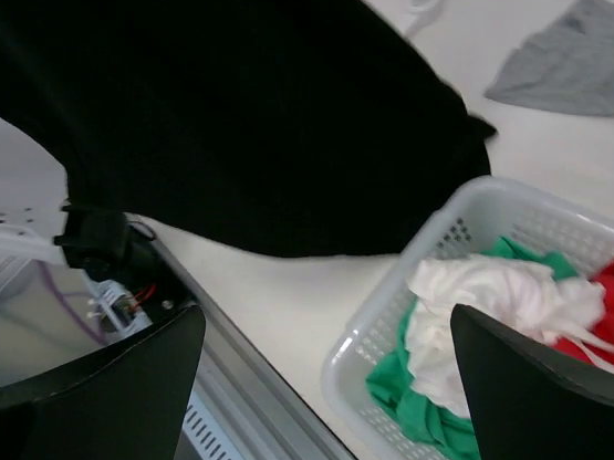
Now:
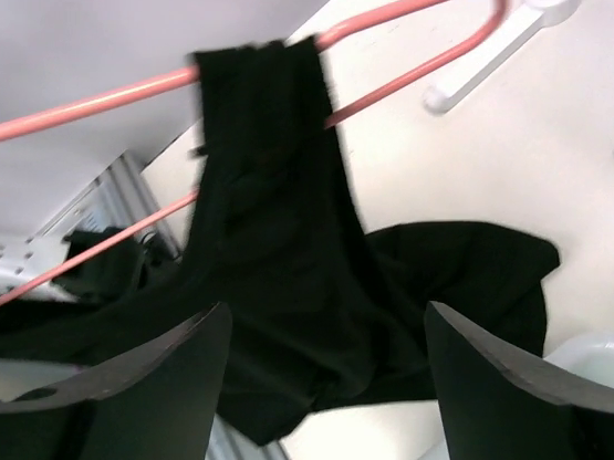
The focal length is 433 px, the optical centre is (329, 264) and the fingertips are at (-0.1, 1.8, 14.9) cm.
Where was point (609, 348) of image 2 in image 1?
[499, 189]
